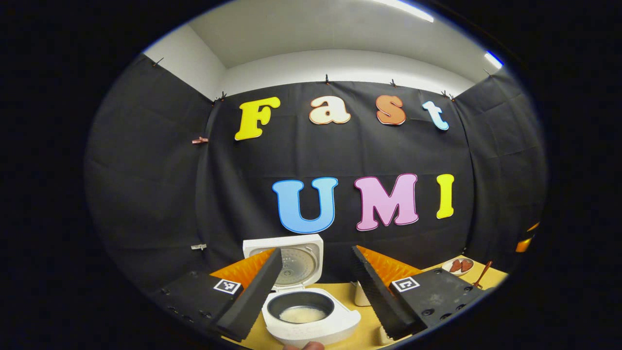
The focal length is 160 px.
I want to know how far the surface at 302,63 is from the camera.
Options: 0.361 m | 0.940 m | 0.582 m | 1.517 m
0.940 m
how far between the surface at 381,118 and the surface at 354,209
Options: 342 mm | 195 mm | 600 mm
600 mm
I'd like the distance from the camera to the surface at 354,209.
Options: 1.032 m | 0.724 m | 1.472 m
0.724 m
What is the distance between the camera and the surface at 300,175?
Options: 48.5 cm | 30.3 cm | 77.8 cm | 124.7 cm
77.8 cm
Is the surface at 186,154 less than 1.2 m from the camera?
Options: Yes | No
Yes
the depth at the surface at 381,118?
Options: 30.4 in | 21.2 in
30.4 in
